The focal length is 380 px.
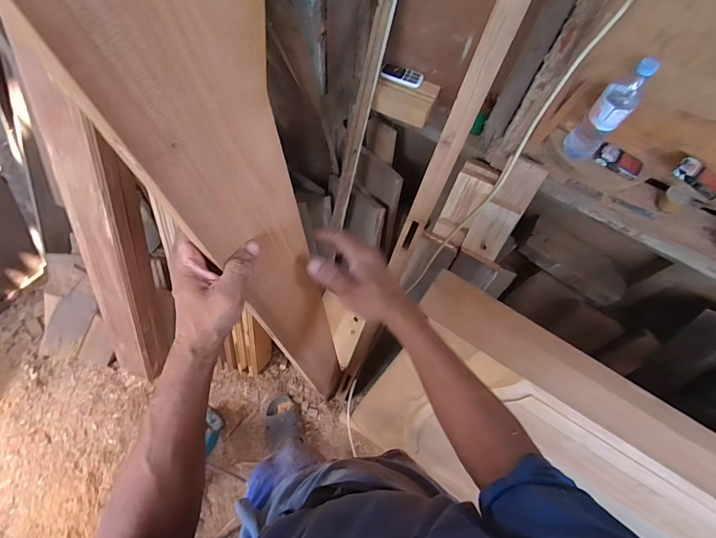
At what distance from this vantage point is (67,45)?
0.166 meters

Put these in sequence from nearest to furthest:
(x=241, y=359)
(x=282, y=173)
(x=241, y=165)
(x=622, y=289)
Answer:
(x=241, y=165) → (x=282, y=173) → (x=622, y=289) → (x=241, y=359)

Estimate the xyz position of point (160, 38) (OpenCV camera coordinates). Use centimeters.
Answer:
(-10.2, -11.9, 19.6)

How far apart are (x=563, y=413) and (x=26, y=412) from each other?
156.6 cm

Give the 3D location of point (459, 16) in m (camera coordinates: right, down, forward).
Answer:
(0.220, -0.545, 0.817)

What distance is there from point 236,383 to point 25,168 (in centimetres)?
100.6

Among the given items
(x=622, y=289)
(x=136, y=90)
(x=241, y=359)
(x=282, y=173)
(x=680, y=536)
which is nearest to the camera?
(x=136, y=90)

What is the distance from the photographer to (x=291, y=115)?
1096 millimetres

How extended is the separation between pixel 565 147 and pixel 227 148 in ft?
2.767

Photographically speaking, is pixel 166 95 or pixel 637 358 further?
pixel 637 358

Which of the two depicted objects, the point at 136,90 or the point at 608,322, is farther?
the point at 608,322

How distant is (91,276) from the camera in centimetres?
103.0

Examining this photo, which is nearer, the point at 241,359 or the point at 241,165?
the point at 241,165

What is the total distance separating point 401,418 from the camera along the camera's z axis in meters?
1.048

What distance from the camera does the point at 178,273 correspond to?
0.354 metres

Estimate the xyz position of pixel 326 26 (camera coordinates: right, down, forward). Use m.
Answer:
(-0.072, -0.560, 0.874)

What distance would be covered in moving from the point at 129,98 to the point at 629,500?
3.260 feet

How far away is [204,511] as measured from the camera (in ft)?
3.918

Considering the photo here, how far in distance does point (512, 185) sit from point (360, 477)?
0.707m

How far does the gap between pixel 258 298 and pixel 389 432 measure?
844 mm

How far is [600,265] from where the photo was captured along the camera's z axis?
40.31 inches

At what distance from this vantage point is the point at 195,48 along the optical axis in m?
0.214

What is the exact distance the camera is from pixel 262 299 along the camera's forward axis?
0.474 metres
